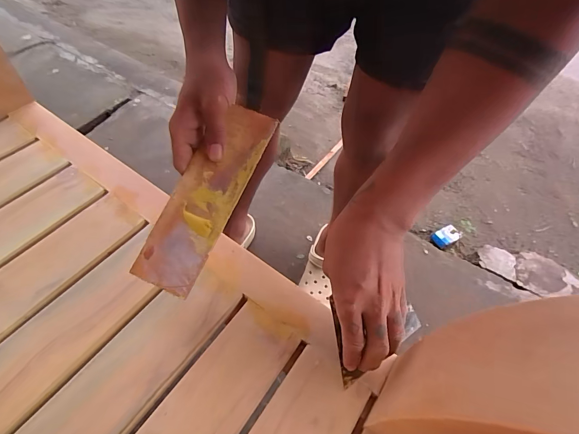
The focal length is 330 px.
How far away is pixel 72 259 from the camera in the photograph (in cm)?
38.4

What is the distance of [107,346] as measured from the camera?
13.23 inches

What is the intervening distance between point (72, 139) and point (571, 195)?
1.700 metres

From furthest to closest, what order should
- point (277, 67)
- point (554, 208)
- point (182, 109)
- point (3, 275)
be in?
point (554, 208) > point (277, 67) > point (3, 275) > point (182, 109)

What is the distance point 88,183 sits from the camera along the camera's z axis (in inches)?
17.88

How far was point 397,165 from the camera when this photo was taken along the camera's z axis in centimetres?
27.5

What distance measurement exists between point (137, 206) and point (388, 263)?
0.328 m

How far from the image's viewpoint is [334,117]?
1.526 meters

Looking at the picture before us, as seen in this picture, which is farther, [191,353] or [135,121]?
[135,121]

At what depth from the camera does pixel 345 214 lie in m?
0.297

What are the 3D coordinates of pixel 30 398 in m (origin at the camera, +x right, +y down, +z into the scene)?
(-0.238, 0.167, 0.303)

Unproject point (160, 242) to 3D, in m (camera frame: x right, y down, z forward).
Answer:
(-0.122, 0.024, 0.312)

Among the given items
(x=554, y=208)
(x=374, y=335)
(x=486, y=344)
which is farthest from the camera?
(x=554, y=208)

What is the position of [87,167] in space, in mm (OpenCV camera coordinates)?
(-288, -70, 467)

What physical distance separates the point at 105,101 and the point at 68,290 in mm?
1258

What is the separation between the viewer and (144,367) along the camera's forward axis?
326 millimetres

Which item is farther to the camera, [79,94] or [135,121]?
[79,94]

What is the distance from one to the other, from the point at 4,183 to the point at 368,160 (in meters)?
0.521

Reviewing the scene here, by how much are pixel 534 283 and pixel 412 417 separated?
2.898ft

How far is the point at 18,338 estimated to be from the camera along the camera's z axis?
0.332 metres

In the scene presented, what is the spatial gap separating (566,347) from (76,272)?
1.428 feet

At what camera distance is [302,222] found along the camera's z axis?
94.5 centimetres

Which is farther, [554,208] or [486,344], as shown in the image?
[554,208]
